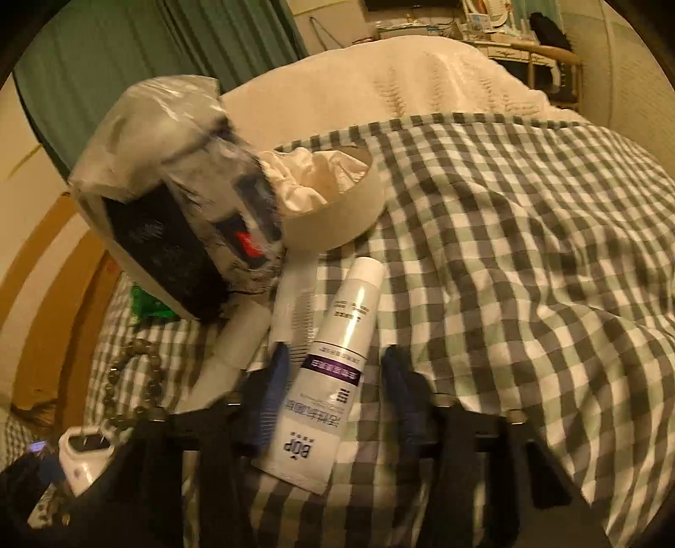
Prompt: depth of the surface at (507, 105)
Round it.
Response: Approximately 19 centimetres

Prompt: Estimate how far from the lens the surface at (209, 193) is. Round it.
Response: Approximately 8 centimetres

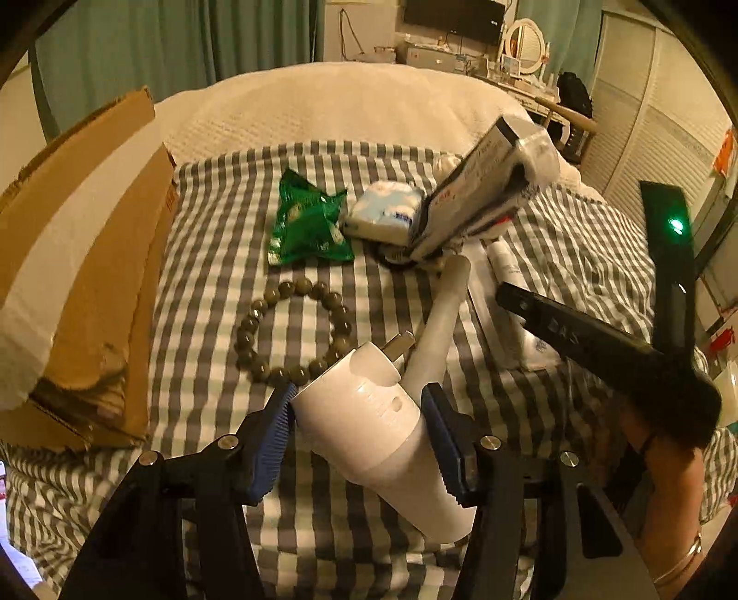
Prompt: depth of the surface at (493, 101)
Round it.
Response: Approximately 38 centimetres

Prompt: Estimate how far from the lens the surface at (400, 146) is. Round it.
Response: Approximately 27 centimetres

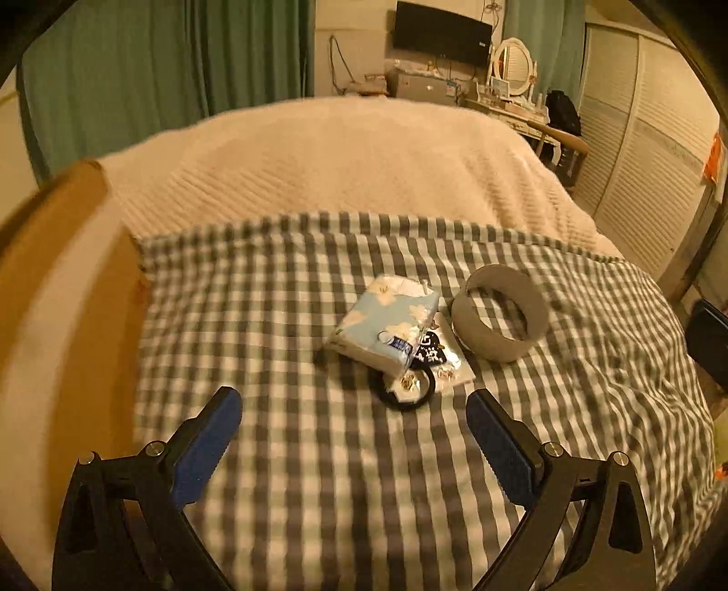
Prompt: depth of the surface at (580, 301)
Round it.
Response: Approximately 21 centimetres

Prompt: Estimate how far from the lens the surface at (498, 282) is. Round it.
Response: Approximately 22 centimetres

